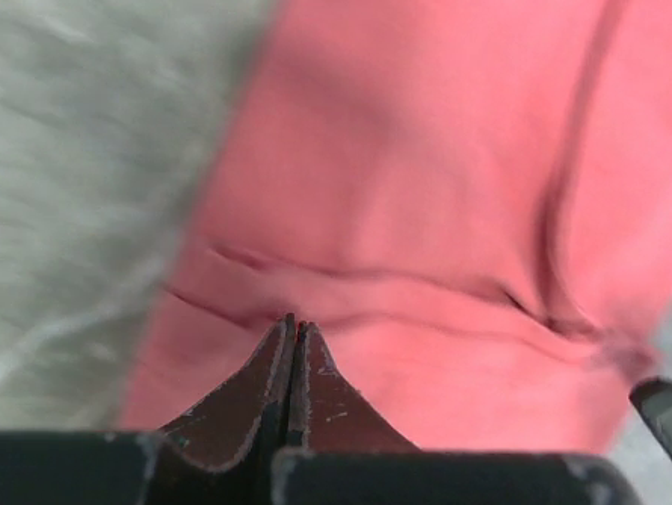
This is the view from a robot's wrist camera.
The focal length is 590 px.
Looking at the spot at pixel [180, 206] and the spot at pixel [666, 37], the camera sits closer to the spot at pixel [180, 206].
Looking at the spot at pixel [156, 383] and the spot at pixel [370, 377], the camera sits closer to the spot at pixel [156, 383].
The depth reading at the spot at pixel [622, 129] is 219 mm.
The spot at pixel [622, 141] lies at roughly 221 mm from the camera.
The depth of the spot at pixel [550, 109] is 199 mm.
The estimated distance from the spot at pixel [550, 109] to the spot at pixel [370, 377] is 110 mm.
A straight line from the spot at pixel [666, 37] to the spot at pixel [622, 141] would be 38 mm long.
